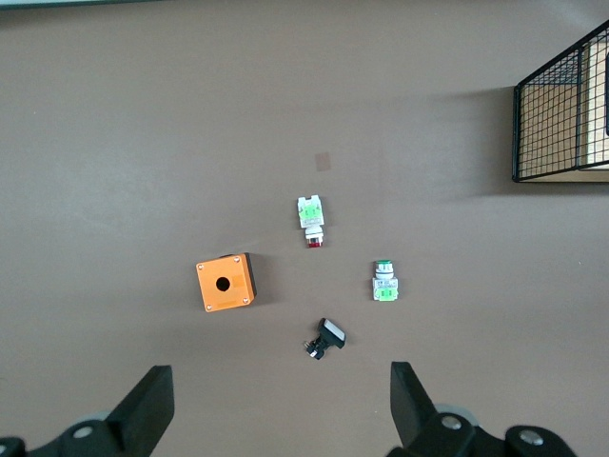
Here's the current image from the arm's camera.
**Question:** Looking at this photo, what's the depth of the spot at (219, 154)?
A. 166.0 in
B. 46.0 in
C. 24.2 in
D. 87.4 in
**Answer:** C. 24.2 in

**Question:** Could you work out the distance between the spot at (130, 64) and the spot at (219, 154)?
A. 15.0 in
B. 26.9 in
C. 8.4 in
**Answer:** C. 8.4 in

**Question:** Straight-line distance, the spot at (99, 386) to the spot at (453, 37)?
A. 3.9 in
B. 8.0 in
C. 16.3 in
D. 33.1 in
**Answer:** D. 33.1 in

